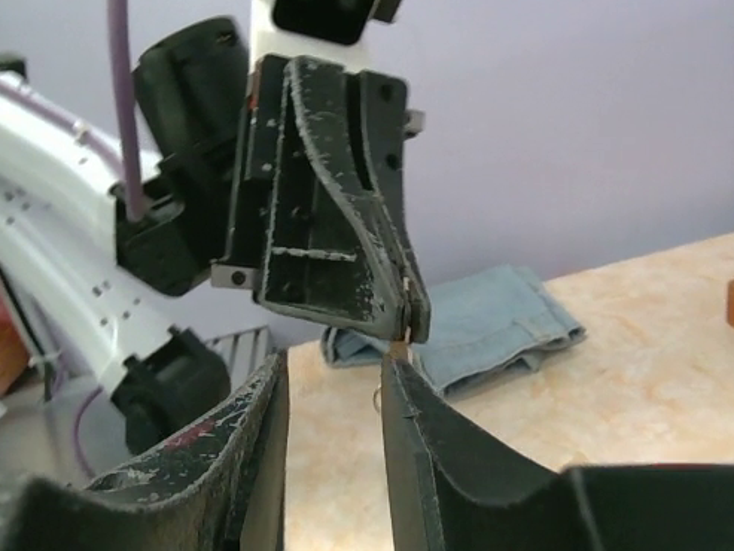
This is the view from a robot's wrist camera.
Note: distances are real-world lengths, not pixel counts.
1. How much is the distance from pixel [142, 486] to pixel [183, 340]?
Roughly 43.0 cm in a straight line.
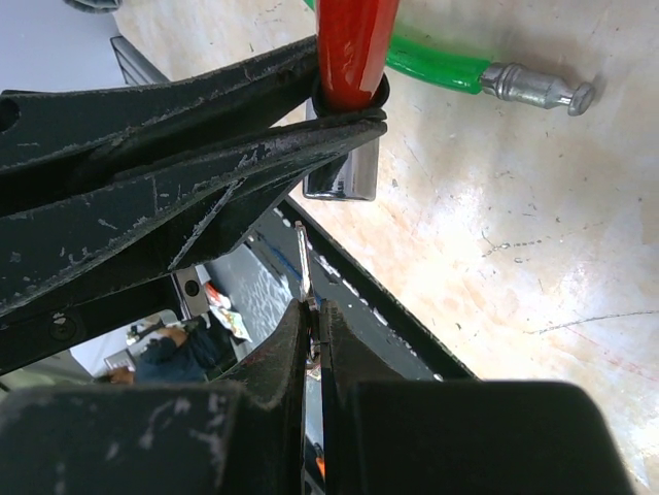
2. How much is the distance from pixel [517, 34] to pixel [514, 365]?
Roughly 14.9 cm in a straight line.
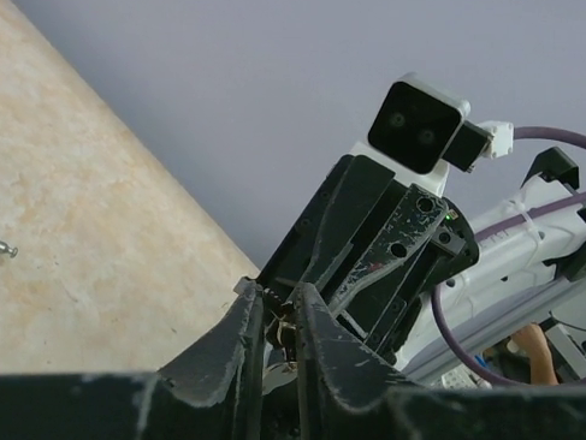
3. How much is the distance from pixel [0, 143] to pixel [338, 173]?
Roughly 39.4 cm in a straight line.
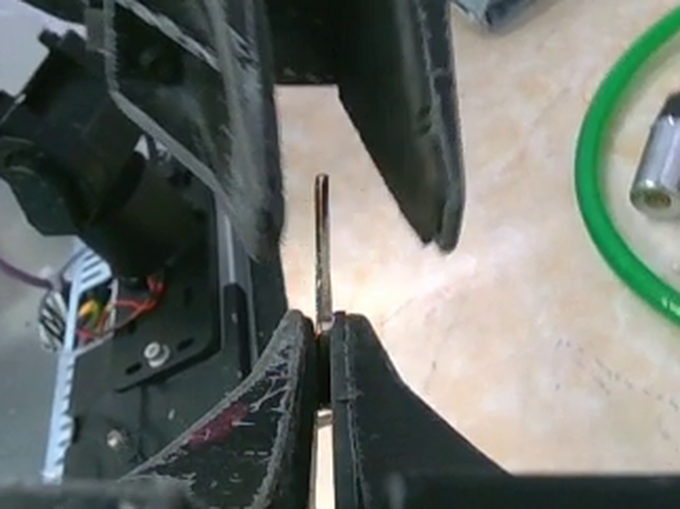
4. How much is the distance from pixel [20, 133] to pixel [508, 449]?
Roughly 27.6 cm in a straight line.
